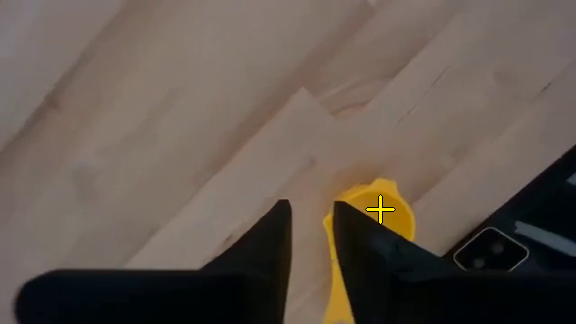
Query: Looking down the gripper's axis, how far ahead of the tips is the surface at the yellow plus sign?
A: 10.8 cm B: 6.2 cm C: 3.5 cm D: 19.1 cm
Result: A
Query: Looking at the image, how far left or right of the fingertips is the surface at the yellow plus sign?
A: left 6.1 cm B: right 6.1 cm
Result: B
